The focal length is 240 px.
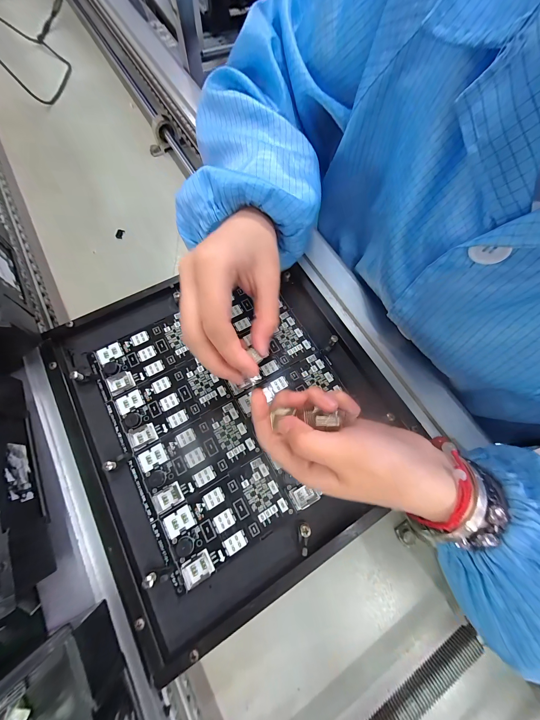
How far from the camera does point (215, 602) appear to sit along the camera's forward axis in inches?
7.26

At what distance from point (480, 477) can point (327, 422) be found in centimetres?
9.6

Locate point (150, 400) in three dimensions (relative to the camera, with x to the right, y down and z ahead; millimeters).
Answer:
(-113, 38, 231)

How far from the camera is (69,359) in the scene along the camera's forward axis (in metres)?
0.239

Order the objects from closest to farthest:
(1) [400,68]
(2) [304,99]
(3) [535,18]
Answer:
1. (3) [535,18]
2. (1) [400,68]
3. (2) [304,99]

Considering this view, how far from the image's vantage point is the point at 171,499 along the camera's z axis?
204mm

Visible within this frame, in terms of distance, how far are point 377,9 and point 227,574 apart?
416 millimetres

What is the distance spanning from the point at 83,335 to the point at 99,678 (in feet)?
0.812

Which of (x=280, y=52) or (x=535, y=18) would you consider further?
(x=280, y=52)

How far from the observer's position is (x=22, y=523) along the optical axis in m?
0.147

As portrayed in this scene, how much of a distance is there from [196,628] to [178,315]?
0.262 metres

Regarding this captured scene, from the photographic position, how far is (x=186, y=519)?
200 millimetres

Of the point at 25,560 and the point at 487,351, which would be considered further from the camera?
the point at 487,351

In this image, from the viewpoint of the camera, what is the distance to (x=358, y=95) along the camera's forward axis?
0.190 metres

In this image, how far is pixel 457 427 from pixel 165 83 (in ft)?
2.087

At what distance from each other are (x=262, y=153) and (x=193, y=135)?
10.89 inches

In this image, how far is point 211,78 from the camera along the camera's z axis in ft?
0.758

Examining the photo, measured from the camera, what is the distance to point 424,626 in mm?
271

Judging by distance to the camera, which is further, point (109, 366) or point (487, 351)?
point (109, 366)

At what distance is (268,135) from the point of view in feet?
0.734

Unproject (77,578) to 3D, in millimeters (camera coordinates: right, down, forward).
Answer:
(-140, 159, 177)

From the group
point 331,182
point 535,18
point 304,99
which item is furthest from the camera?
point 331,182

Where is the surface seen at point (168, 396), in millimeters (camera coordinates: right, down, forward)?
(-97, 35, 232)
